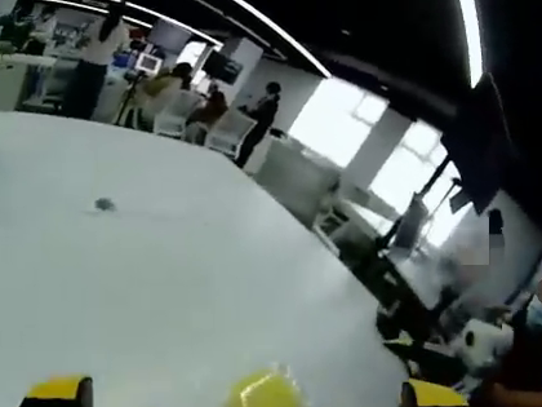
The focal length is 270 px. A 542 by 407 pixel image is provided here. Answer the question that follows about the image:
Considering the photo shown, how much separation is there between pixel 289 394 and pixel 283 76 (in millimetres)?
6228

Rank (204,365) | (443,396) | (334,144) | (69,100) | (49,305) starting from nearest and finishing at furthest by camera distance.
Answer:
(443,396), (49,305), (204,365), (69,100), (334,144)

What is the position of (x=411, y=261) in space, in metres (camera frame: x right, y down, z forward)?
(0.608, 0.225, 1.049)

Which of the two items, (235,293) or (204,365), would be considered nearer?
(204,365)

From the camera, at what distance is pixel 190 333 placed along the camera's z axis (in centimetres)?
30.9

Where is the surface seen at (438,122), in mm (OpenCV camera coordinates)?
(2611, -1377, 3581)

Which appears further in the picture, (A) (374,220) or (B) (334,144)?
(B) (334,144)

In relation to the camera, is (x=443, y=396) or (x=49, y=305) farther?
(x=49, y=305)

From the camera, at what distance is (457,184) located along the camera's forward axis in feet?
5.097

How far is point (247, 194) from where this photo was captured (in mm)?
928

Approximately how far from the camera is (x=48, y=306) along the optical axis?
0.698 feet

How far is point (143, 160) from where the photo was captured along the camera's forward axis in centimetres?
70.6

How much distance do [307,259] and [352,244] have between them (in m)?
1.561

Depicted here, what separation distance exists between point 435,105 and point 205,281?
395.3 centimetres

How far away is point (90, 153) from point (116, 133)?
24.4 centimetres

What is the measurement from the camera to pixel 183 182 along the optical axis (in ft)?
2.367

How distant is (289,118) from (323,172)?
13.656ft

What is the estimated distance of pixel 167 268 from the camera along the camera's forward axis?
396 millimetres

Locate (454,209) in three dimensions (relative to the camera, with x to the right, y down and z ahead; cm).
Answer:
(122.0, -1.3, 151.7)

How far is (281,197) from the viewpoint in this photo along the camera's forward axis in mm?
1542

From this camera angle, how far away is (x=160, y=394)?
21.2 centimetres

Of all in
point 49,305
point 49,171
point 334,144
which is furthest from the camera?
point 334,144

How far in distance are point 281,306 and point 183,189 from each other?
39.4 cm
